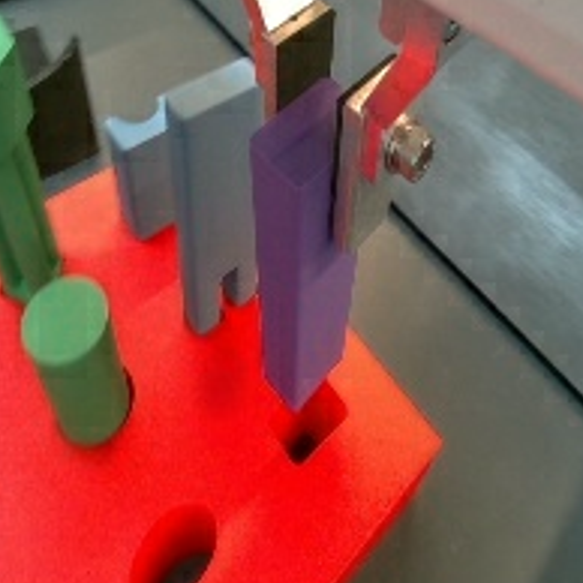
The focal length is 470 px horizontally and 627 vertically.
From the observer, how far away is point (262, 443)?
8.67 inches

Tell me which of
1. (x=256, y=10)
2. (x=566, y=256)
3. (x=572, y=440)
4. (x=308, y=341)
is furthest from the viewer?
(x=566, y=256)

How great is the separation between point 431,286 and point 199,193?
207 mm

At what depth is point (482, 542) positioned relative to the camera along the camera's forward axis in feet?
0.837

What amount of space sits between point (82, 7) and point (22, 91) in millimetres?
364

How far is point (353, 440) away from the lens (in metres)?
0.225

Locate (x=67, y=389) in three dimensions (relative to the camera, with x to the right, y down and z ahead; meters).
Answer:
(-0.088, 0.029, 0.185)

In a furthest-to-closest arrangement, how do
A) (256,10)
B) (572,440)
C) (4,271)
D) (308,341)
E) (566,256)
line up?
(566,256), (572,440), (4,271), (308,341), (256,10)

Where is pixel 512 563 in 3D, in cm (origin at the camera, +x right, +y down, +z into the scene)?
(11.9, 11.0, 25.1)

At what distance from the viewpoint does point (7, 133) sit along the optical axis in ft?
0.606

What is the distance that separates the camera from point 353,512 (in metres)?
0.208

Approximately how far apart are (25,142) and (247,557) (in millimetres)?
166

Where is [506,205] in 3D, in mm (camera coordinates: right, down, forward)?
(155, -46, 337)

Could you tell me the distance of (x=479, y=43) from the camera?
0.360 metres

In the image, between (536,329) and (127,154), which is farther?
(536,329)

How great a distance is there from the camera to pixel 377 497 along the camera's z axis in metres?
0.213

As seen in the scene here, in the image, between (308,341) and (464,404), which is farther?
(464,404)

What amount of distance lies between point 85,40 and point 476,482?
457mm

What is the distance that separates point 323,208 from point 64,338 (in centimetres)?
10.9

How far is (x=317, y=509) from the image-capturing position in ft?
0.681

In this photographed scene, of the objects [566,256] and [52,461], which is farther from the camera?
[566,256]

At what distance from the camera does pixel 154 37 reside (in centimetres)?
48.0

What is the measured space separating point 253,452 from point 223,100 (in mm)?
117
